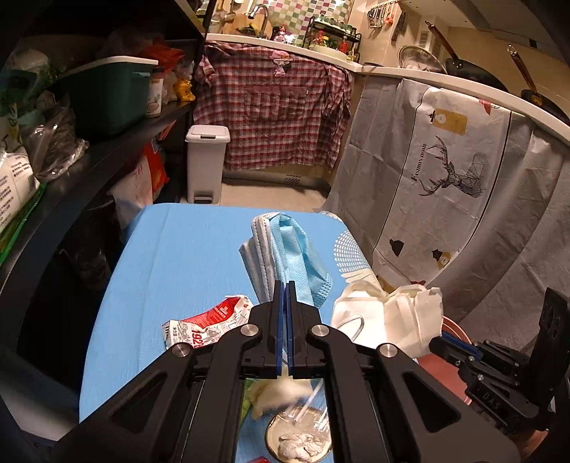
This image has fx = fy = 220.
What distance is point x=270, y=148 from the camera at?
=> 1111 mm
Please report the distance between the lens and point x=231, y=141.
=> 1030 mm
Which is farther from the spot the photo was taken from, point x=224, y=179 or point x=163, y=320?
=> point x=224, y=179
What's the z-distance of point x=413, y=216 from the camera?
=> 604 mm
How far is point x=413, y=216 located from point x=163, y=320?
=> 691 mm
